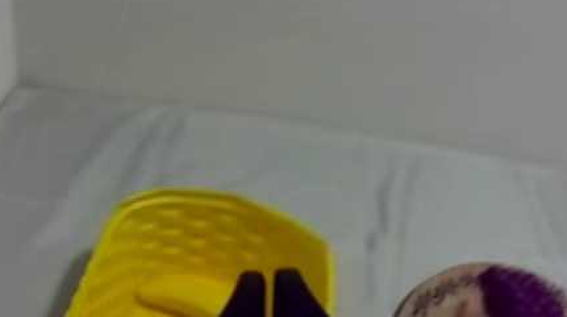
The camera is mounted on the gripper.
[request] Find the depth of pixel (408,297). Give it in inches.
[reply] about 21.2 in
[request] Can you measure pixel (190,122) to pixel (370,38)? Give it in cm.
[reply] about 27.8 cm
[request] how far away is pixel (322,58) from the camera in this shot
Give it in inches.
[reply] about 27.3 in
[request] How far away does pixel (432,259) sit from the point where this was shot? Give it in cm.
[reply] about 59.4 cm
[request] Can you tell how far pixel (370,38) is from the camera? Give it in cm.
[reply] about 67.3 cm
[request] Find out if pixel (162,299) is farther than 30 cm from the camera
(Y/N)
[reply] Y
